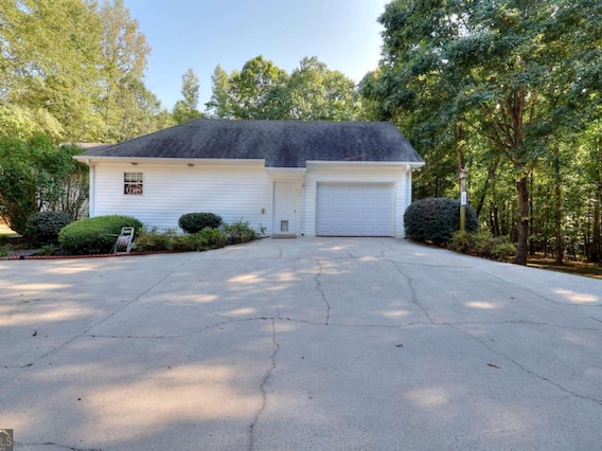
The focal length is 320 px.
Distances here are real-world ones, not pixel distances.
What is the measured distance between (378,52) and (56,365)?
1953 centimetres

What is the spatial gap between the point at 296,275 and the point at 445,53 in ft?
33.2

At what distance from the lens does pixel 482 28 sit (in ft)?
36.8

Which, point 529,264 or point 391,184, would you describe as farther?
point 529,264

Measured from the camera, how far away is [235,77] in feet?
85.3

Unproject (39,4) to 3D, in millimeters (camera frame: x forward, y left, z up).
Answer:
(13435, 11534, 9747)

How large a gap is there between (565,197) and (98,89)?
26.1 m

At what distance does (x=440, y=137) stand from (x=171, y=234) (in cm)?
1043

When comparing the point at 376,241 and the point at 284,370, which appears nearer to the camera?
the point at 284,370

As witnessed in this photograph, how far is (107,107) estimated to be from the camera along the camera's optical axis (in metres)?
22.7

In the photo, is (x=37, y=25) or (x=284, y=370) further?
(x=37, y=25)

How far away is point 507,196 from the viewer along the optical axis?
17315 mm

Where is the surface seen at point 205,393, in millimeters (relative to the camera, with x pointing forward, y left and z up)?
(2328, 718, -1249)

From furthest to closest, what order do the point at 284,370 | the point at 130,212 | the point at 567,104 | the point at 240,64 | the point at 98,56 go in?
the point at 240,64 > the point at 98,56 > the point at 130,212 > the point at 567,104 > the point at 284,370

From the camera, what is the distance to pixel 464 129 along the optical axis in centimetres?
1508

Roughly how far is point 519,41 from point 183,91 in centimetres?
2970

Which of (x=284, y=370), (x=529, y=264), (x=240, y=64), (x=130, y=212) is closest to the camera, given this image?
(x=284, y=370)

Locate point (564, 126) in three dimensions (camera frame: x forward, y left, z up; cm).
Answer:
(968, -769, 291)

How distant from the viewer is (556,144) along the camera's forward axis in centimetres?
1066

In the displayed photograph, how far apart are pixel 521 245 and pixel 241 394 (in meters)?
14.0

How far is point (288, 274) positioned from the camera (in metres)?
6.08

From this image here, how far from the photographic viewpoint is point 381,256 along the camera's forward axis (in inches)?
309

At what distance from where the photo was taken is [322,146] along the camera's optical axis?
517 inches
